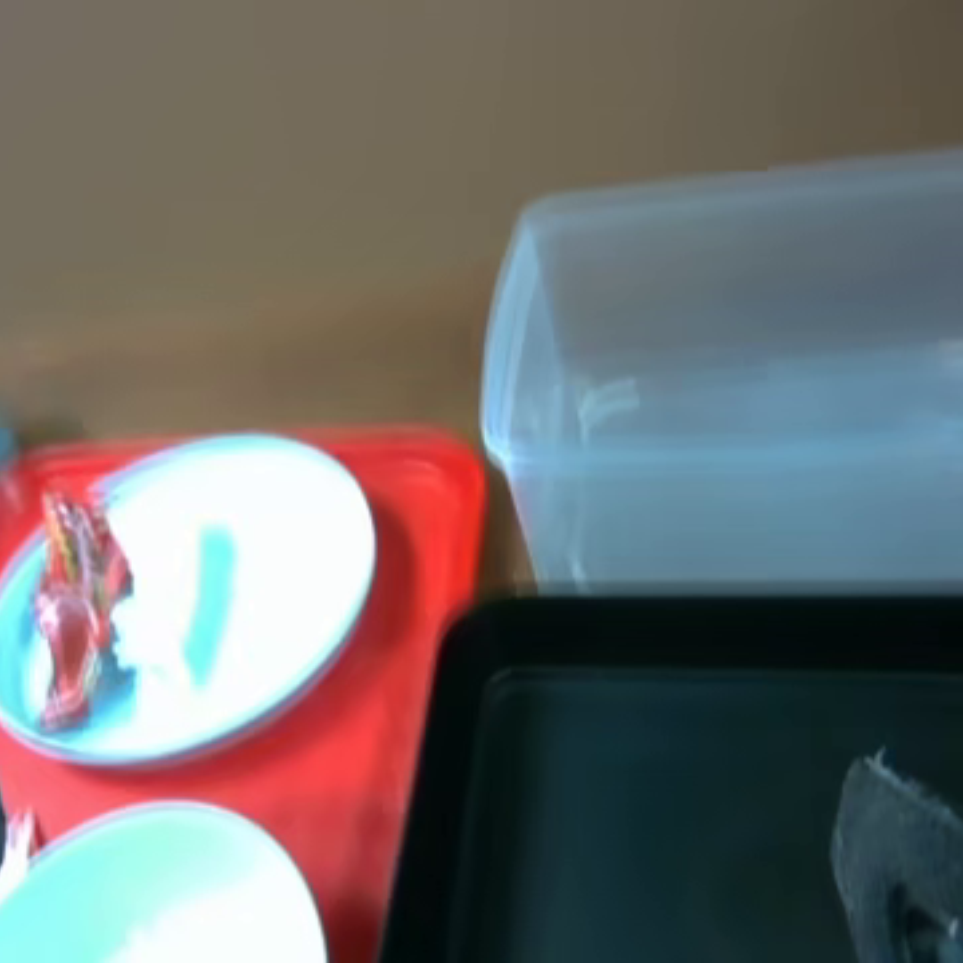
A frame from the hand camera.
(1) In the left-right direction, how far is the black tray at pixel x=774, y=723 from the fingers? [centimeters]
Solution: right by 12.4
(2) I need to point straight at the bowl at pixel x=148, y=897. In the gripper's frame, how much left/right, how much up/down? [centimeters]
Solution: left by 8.4, then down by 15.8
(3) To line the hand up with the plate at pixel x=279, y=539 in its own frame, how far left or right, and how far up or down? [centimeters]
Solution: left by 6.9, then down by 12.9
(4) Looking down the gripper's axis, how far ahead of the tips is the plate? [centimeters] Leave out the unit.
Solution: 29.7
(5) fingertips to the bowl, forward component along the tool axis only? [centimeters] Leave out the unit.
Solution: 11.7
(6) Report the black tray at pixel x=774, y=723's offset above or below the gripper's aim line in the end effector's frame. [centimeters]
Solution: down by 13.2
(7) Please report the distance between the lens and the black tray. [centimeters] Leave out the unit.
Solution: 30.2
